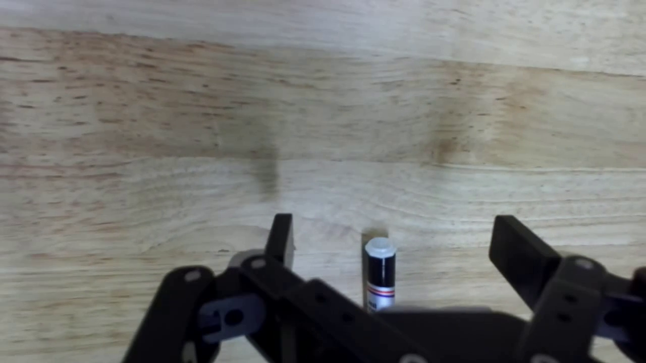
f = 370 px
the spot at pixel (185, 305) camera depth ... 10 cm
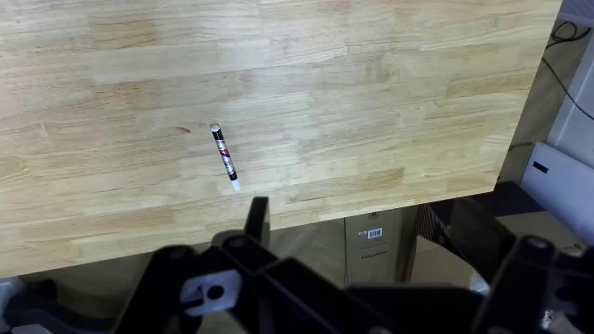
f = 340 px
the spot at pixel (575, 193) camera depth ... 174 cm
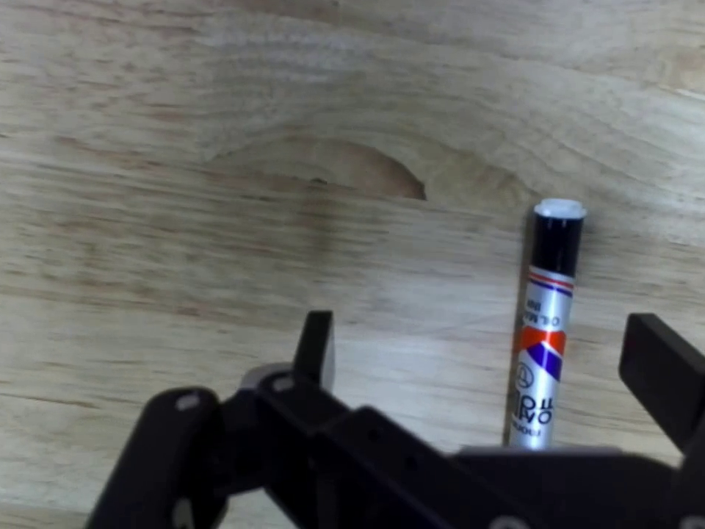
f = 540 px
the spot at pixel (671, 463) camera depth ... 21 cm
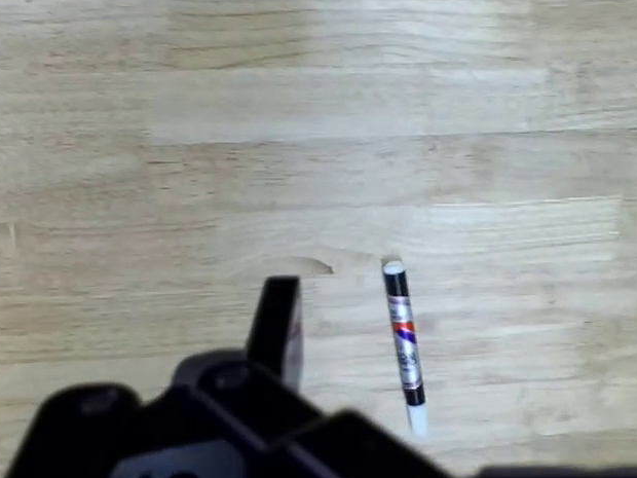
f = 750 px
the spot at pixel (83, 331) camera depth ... 57 cm
